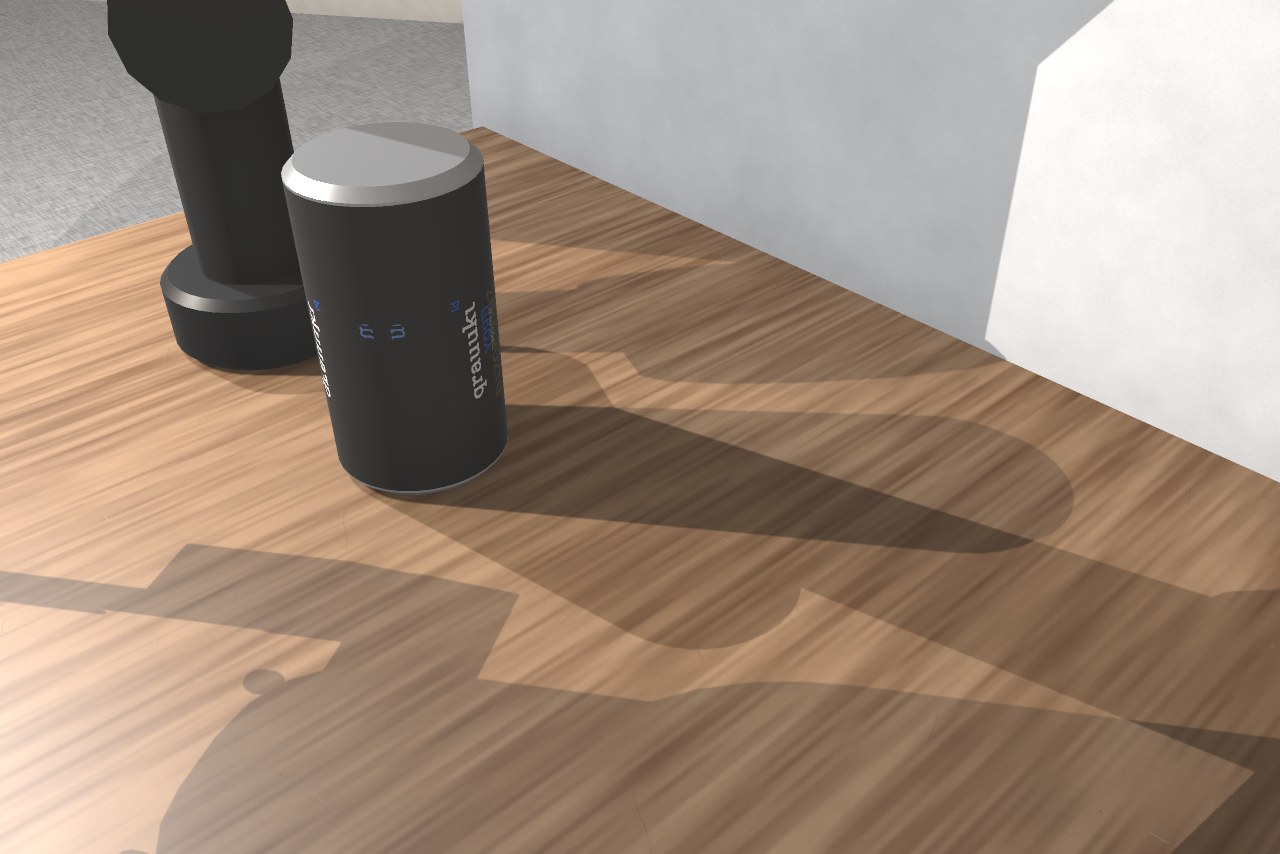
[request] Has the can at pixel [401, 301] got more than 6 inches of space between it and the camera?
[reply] yes
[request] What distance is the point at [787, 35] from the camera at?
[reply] 20 inches
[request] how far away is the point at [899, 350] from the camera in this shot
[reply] 19 inches
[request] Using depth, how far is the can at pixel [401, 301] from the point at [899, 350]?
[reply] 9 inches
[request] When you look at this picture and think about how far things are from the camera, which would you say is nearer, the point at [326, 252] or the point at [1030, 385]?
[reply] the point at [326, 252]
